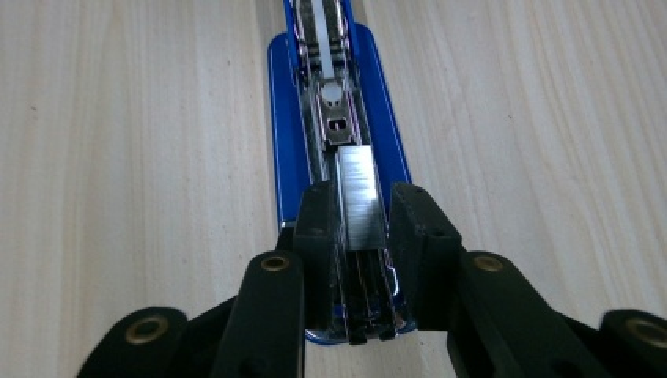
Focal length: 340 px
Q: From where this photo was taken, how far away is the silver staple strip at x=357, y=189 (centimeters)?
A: 10.1 cm, roughly.
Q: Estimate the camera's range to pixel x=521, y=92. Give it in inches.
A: Its depth is about 6.2 in.
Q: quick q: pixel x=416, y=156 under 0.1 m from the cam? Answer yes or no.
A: No
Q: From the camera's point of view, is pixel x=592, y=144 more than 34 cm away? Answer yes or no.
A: No
